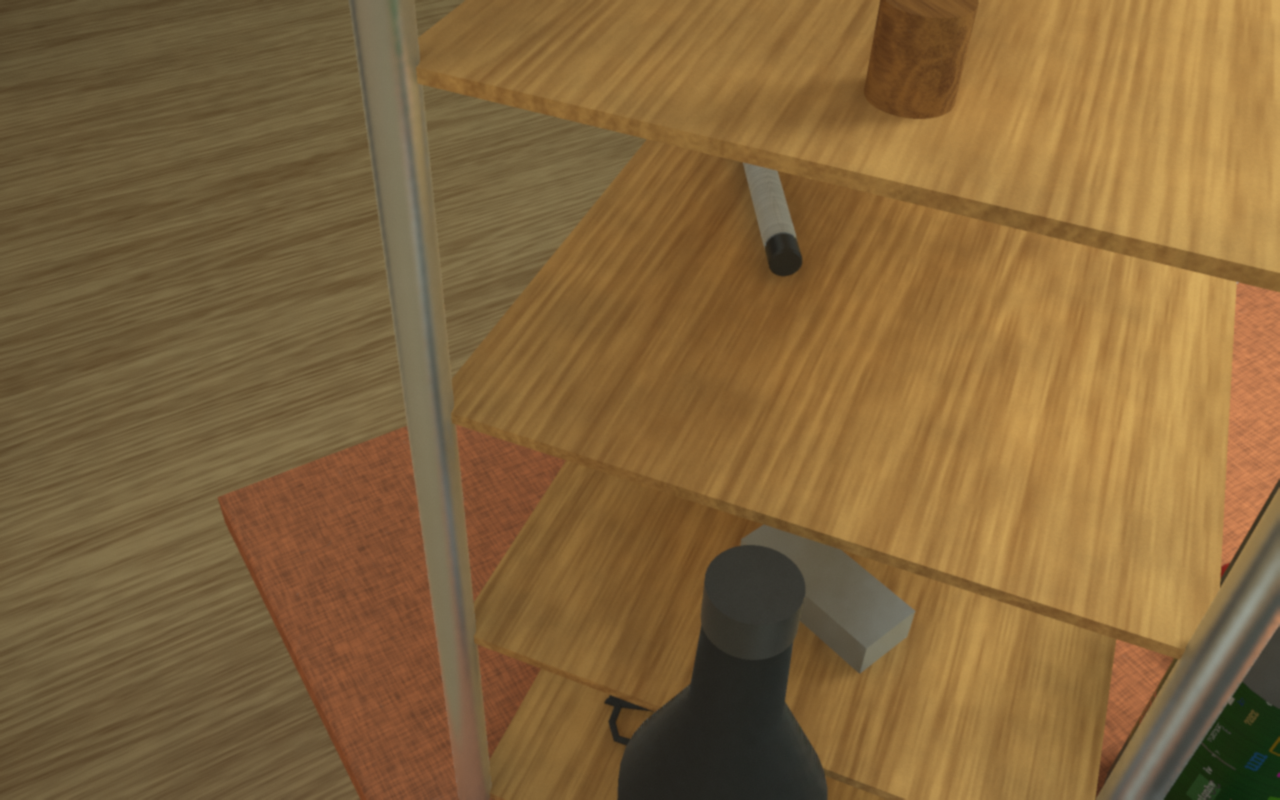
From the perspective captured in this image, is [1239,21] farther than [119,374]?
No

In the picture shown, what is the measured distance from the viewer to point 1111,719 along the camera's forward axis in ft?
2.186

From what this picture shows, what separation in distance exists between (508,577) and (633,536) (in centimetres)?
6.4

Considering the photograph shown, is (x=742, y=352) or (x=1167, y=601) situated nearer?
(x=1167, y=601)

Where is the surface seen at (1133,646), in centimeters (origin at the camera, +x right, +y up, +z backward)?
(29.6, -14.8, -70.4)

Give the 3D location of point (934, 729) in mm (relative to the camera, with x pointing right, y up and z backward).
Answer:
(124, -139, -495)

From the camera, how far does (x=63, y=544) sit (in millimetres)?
1571

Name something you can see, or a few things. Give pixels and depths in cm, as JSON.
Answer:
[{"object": "block", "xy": [841, 599], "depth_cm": 52.1}, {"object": "cylinder", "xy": [919, 56], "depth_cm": 31.3}]

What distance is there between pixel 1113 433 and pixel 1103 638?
14.3 cm

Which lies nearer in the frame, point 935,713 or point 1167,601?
point 1167,601

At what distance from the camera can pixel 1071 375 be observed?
45.7 centimetres

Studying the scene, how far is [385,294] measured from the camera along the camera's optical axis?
1.994 metres

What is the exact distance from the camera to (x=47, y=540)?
62.00 inches

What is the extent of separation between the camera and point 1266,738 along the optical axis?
0.505 metres

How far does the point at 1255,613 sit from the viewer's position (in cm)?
33.2

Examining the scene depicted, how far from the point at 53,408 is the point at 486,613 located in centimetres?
147.6

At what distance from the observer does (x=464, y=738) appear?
0.568 meters

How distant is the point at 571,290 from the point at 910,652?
0.724ft
